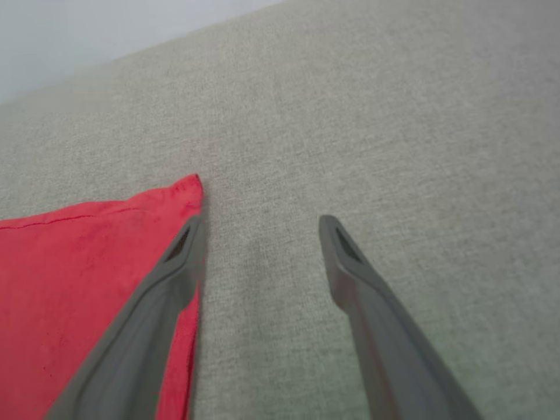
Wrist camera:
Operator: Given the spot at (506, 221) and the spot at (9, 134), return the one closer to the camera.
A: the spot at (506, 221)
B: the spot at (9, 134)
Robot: A
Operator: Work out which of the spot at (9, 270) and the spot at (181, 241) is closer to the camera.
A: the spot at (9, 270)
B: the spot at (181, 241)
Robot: B
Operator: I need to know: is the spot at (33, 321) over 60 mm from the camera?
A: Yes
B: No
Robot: A
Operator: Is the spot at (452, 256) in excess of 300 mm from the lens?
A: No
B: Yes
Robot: A
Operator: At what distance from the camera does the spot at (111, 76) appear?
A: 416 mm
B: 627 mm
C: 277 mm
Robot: C
